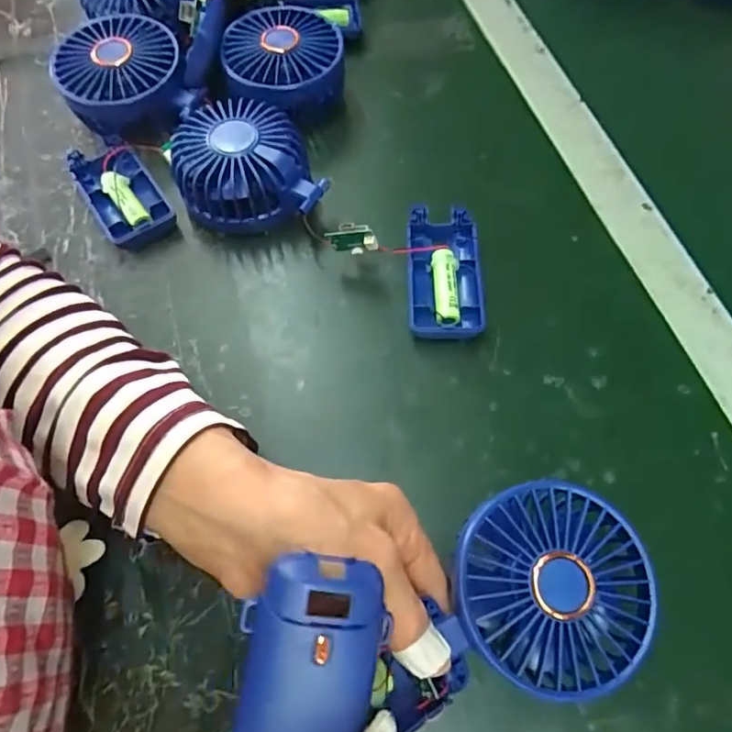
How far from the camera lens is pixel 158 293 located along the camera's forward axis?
34.7 centimetres

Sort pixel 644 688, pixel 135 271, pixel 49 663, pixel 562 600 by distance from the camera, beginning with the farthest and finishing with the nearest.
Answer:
pixel 135 271
pixel 644 688
pixel 562 600
pixel 49 663

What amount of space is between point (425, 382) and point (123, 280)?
208 millimetres

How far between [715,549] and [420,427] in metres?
0.166

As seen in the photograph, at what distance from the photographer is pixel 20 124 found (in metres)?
0.408

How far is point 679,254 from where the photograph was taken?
35.3 cm

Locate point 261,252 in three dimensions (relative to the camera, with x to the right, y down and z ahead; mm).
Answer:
(-71, -78, 367)

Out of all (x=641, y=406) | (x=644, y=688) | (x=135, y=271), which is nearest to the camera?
(x=644, y=688)

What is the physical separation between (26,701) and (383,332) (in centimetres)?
24.4

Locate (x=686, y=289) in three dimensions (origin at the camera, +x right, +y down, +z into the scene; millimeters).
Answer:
(207, -49, 344)

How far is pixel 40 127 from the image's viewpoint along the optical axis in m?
0.404

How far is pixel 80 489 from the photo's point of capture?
248mm

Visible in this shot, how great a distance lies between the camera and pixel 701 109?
0.599m

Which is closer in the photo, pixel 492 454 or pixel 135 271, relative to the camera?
pixel 492 454

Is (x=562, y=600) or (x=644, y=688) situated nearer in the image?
(x=562, y=600)

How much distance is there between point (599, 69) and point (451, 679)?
60.7cm

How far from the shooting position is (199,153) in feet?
1.113

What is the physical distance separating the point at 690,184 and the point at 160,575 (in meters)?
0.741

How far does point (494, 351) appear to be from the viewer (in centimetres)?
33.1

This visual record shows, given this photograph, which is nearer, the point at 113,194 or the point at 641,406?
the point at 641,406

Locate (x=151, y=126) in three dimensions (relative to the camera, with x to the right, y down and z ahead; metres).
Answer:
(-0.158, -0.177, 0.393)

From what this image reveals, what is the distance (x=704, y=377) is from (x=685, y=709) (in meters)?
0.175

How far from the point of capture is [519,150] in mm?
388
